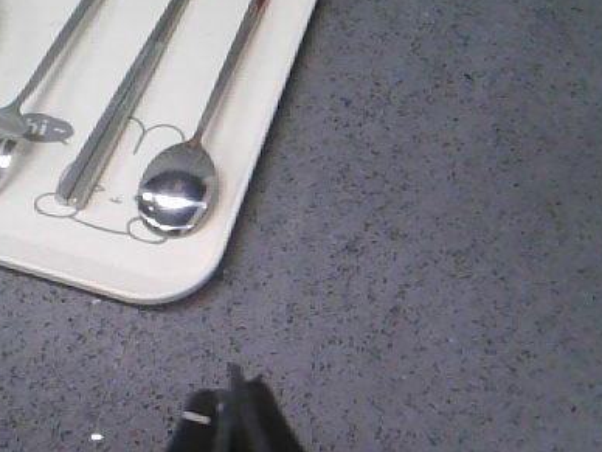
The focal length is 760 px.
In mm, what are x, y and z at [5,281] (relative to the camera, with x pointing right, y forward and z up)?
(-133, 334, -25)

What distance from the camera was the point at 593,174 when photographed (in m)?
0.398

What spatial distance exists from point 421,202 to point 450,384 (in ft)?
0.304

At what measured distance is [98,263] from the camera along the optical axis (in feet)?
1.123

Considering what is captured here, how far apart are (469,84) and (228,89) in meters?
0.130

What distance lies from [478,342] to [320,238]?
0.083m

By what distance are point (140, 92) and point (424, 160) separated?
0.151m

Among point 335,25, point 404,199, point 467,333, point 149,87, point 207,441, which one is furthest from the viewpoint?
point 335,25

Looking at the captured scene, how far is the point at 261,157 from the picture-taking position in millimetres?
387

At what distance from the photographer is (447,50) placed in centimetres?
44.0

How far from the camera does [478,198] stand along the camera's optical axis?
0.383 meters

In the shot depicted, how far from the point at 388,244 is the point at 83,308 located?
0.144 m

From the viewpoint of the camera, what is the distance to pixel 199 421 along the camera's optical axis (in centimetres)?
9.9

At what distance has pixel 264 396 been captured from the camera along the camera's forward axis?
0.354 feet

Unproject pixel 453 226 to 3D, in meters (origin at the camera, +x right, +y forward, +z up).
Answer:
(0.072, 0.373, 0.000)

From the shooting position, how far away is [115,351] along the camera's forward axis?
32.1cm

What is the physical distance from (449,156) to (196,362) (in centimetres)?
16.9

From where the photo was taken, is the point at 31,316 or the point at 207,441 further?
the point at 31,316

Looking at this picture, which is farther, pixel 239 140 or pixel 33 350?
pixel 239 140

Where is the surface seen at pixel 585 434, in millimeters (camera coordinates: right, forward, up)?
(113, 322, -83)

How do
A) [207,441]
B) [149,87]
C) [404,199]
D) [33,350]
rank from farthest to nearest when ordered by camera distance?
[149,87], [404,199], [33,350], [207,441]

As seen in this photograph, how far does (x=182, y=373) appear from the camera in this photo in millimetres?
318

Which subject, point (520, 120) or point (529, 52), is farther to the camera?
point (529, 52)
